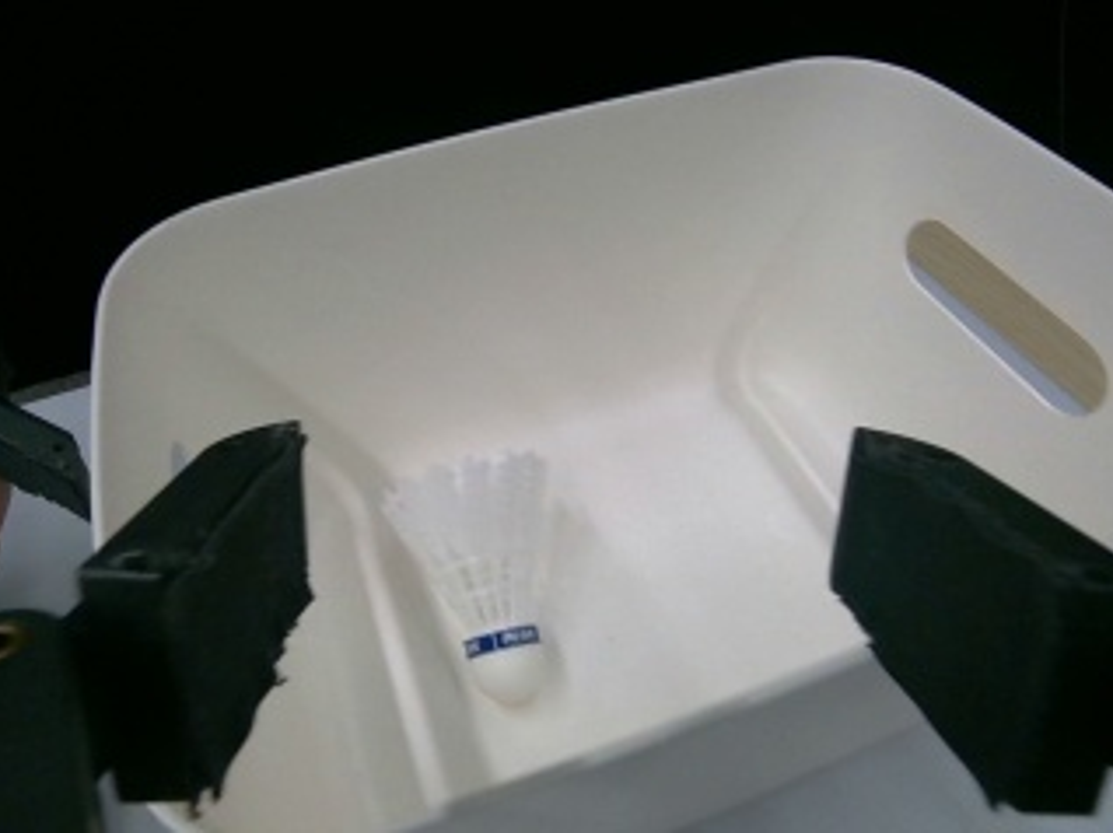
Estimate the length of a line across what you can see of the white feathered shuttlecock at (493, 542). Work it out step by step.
Physical size ≈ 8.7 cm
Edge pixels: (455, 465), (549, 653)
Size in the image = √((549 - 455)² + (653 - 465)²) = 210 px
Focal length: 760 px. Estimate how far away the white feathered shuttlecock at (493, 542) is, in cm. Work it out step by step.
Distance = focal length × physical size / size in the image = 760 × 8.7 / 210 = 31.5 cm
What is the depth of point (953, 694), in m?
0.078
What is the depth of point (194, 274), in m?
0.225
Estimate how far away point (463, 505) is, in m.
0.308
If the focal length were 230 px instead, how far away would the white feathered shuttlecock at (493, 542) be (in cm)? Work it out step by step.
Distance = focal length × physical size / size in the image = 230 × 8.7 / 210 = 9.5 cm
